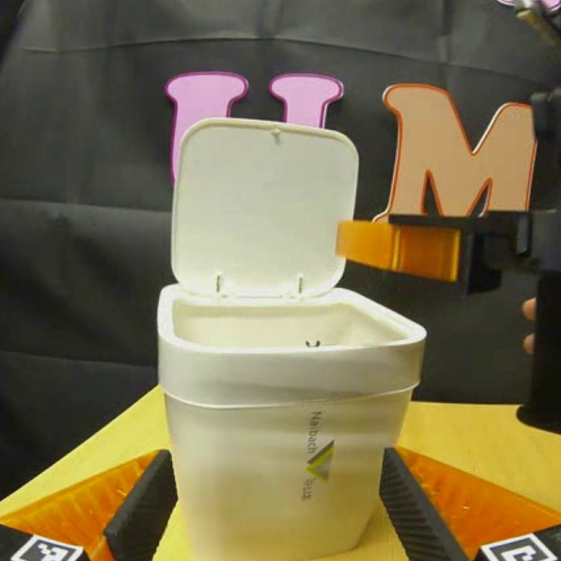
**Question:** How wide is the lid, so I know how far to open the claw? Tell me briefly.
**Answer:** Probably around 0.185 m.

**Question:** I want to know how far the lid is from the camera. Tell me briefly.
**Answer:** Close to 0.403 m.

